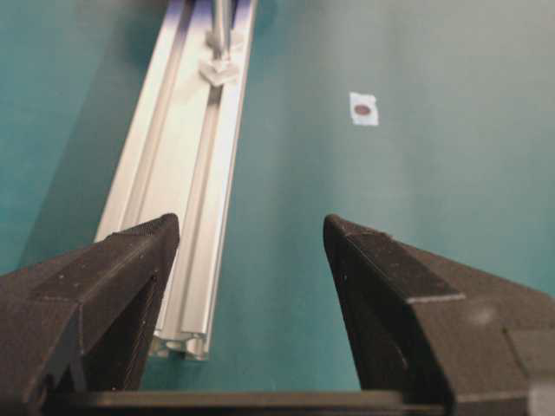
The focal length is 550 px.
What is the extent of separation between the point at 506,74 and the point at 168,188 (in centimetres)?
27.4

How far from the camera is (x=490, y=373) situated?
8.1 centimetres

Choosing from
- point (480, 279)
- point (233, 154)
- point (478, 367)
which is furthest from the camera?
point (233, 154)

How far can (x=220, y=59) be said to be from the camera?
35.3cm

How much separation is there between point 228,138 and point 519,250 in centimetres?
17.8

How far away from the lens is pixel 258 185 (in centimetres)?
33.2

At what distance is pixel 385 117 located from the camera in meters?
0.375

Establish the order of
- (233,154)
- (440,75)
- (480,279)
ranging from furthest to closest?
(440,75), (233,154), (480,279)

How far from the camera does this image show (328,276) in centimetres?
29.7

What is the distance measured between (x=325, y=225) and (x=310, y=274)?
0.444ft

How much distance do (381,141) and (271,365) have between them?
0.168 m

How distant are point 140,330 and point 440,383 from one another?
2.97 inches

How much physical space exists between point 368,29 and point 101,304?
388mm

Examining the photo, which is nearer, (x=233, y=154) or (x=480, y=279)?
(x=480, y=279)

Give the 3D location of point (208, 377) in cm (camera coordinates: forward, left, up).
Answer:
(26.1, 2.8, -8.2)

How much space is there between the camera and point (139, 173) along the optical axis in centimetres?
30.3

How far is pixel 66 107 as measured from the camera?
36.5cm

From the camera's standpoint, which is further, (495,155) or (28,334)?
(495,155)

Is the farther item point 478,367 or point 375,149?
point 375,149

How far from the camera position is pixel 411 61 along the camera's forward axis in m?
0.415

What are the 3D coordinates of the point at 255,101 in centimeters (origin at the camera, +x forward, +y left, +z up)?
(37.8, 0.8, 7.0)

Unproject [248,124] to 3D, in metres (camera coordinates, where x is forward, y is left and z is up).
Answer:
(0.364, 0.013, 0.053)

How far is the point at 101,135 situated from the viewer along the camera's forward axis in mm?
351
